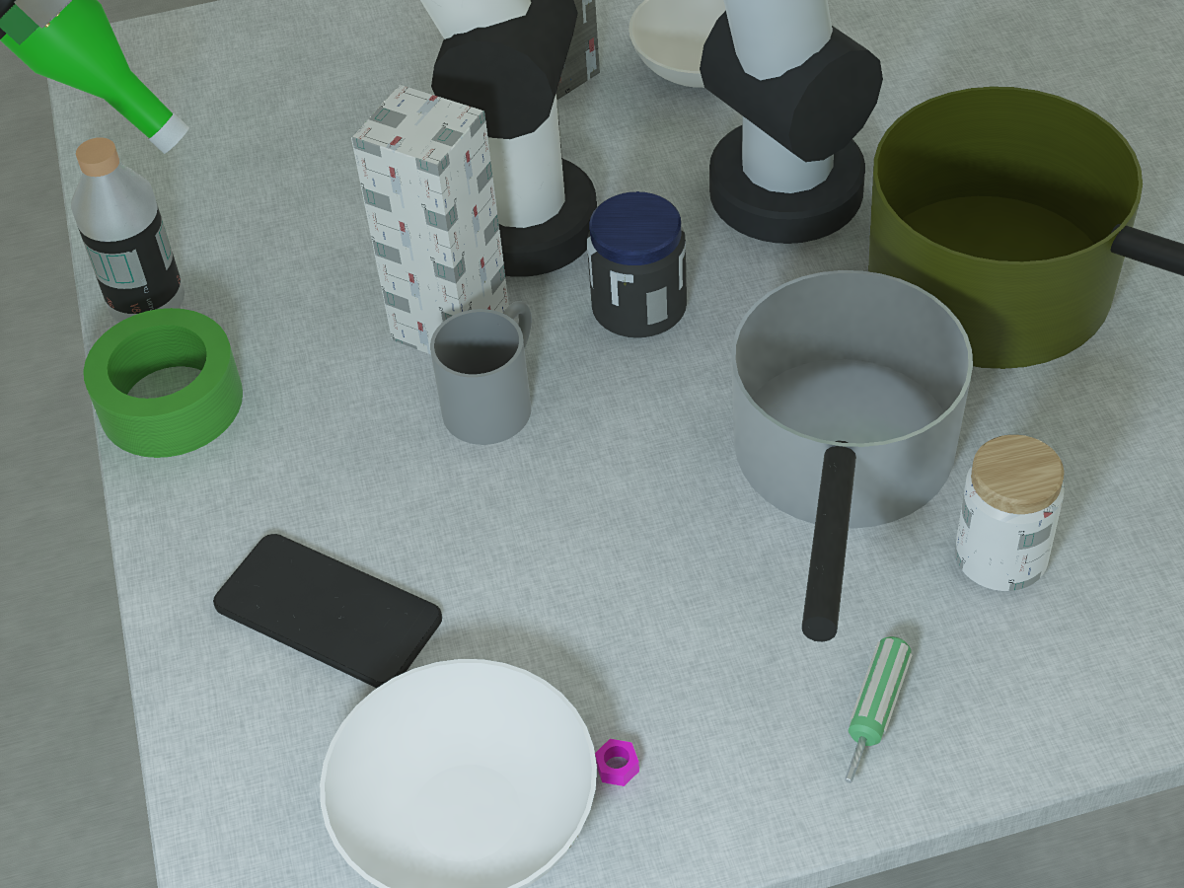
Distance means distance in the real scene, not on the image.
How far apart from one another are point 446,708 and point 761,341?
0.370 m

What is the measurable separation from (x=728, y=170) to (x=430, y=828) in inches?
24.56

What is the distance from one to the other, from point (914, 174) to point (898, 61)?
0.682 feet

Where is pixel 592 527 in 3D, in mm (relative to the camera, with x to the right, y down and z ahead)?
(0, 61, 1336)

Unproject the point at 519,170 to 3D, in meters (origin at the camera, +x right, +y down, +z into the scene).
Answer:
(-0.057, -0.216, 1.445)

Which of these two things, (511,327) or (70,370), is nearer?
(511,327)

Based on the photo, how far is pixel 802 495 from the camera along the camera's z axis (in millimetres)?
1307

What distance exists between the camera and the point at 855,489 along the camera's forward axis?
1.286 metres

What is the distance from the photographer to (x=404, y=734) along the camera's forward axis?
1.211 m

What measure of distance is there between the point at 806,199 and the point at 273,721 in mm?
605

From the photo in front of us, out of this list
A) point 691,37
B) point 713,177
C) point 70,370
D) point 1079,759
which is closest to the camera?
point 1079,759

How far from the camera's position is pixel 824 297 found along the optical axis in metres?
1.372

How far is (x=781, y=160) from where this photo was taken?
1476mm

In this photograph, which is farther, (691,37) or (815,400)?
(691,37)

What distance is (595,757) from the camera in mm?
1200

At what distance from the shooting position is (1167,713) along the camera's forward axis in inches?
47.68

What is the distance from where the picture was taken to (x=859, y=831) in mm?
1168
